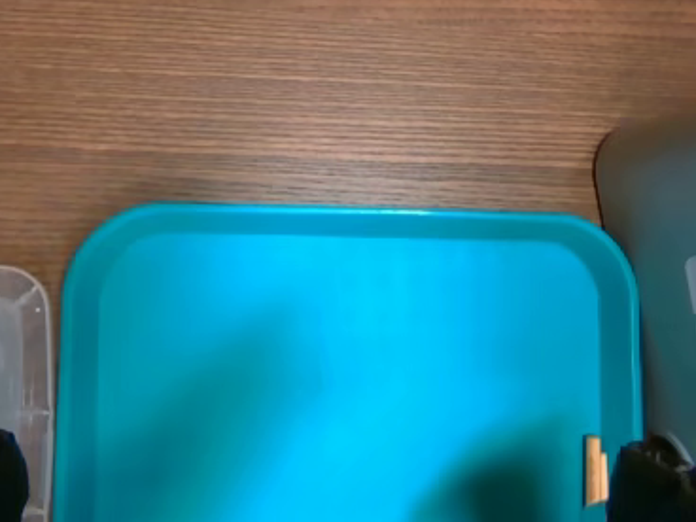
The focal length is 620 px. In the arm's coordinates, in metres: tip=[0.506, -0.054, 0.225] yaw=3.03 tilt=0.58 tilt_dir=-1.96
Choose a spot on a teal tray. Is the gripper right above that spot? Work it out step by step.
Teal tray: at (348, 369)
Spot straight below the gripper: (239, 353)
Error right in the picture ~ 0.056 m
Error up in the picture ~ -0.008 m
Picture right, in the arm's axes = (cos(yaw), sin(yaw)) = (cos(3.03), sin(3.03)) = (-0.994, 0.111)
Picture up, in the arm's axes = (-sin(yaw), cos(yaw)) = (-0.111, -0.994)
Move = error right * picture right + error up * picture up = 0.056 * (-0.994, 0.111) + (-0.008) * (-0.111, -0.994) = (-0.055, 0.014) m
Goal = tip + move = (0.506, -0.054) + (-0.055, 0.014) = (0.451, -0.040) m
Length of the move = sqrt((-0.055)**2 + 0.014**2) = 0.057 m
Lined up (within 0.02 m)? 0.057 >= 0.02, so no
